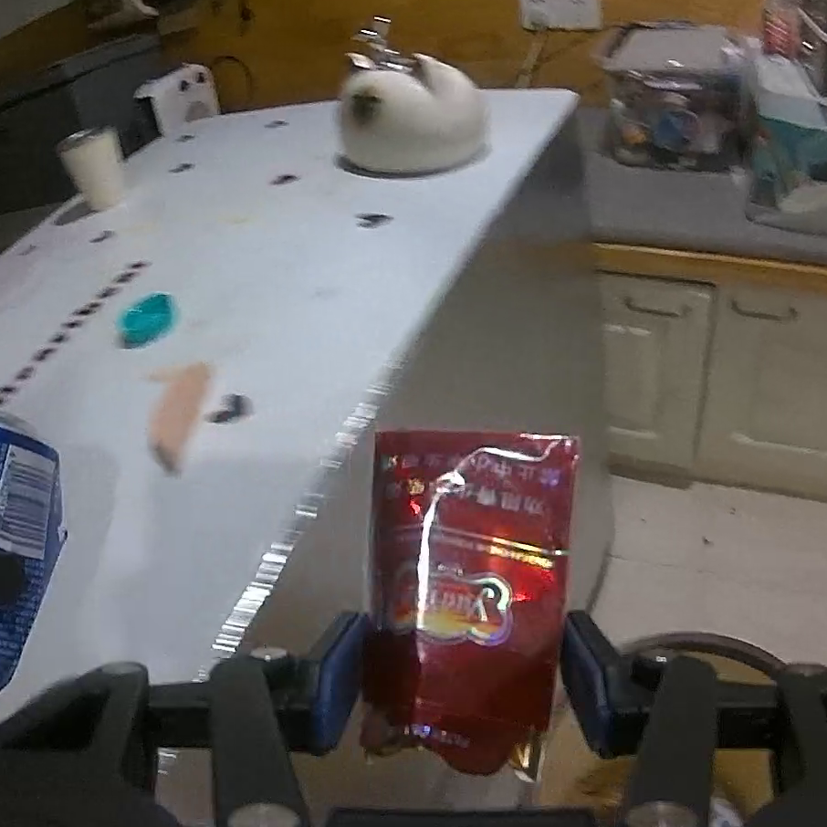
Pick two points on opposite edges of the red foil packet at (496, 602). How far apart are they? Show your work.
Actual size ≈ 3.8 cm
Edges: (372, 594), (566, 608)
Size in the image = sqrt((566 - 372)^2 + (608 - 594)^2) = 195 px
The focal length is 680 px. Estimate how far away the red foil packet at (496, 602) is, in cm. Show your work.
Distance from the camera = focal length * actual size / size in the image = 680 * 3.8 / 195 = 13.3 cm
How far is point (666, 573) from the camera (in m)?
1.139
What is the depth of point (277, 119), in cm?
89.6
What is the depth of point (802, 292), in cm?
89.6
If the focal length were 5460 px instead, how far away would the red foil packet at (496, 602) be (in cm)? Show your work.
Distance from the camera = focal length * actual size / size in the image = 5460 * 3.8 / 195 = 106.4 cm
